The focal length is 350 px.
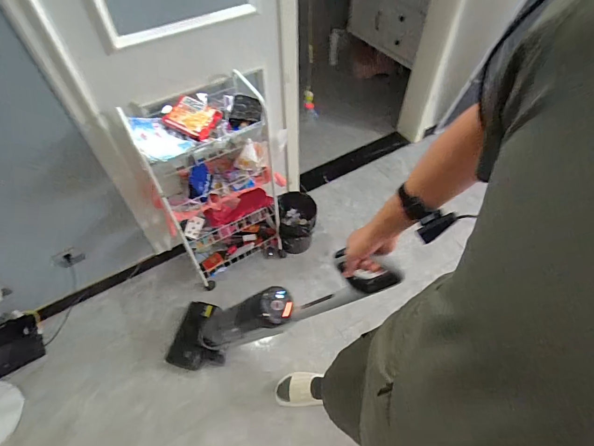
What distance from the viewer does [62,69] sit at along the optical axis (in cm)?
104.9

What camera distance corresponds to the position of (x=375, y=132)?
7.938 feet

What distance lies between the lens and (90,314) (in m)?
1.669

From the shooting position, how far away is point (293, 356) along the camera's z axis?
5.009 ft

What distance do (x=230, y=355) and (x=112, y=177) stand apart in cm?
88.6

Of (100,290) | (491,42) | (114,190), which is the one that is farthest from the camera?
(491,42)

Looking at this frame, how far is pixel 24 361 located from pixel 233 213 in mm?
1138

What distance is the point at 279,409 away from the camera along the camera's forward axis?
1.432 meters

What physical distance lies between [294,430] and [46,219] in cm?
128.5

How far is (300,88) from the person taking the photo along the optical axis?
176.6 cm

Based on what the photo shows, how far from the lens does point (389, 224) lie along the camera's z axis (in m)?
0.611

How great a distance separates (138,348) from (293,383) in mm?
747

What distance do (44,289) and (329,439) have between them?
4.546 ft

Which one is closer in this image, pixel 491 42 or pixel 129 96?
pixel 129 96

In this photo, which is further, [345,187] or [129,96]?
[345,187]

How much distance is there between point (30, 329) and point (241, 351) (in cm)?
96.9

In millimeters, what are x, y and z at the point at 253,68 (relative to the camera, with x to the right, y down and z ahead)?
(-168, -598, 1348)

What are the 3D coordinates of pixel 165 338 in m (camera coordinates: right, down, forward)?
(-0.623, 0.546, 1.639)

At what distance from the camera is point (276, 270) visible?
1.809 metres

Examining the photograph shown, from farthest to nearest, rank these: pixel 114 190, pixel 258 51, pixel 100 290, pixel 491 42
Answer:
pixel 491 42 > pixel 100 290 > pixel 114 190 > pixel 258 51

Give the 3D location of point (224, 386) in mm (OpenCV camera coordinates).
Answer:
(-309, 697, 1479)

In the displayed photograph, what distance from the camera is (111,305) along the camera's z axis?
170.6 cm

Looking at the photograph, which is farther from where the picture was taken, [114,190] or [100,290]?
[100,290]
